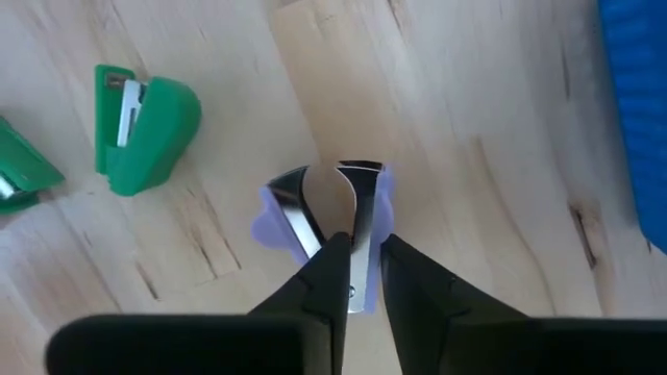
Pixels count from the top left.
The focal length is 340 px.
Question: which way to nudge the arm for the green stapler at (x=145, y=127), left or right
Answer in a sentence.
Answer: I'd say left.

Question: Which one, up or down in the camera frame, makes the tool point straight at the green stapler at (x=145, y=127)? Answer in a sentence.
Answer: Shift up.

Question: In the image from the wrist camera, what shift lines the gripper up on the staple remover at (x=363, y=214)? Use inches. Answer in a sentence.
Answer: Jog 0.0 inches to the left and 0.4 inches up.

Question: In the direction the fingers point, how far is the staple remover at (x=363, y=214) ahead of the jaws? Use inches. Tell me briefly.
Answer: 0.2 inches.

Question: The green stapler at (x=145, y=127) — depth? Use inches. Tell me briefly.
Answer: Estimated at 4.0 inches.

